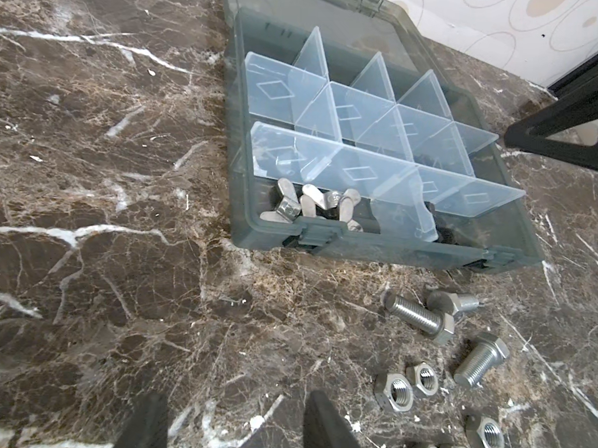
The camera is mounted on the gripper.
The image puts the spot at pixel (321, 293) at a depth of 11 in.
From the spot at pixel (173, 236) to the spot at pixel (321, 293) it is 5 in.
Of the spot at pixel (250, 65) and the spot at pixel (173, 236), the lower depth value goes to the spot at pixel (173, 236).
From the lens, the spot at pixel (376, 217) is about 13 in away.
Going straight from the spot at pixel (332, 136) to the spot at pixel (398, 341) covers 6 in.
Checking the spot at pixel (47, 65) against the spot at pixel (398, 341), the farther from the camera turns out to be the spot at pixel (398, 341).
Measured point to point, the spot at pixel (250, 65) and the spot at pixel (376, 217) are 7 in apart.
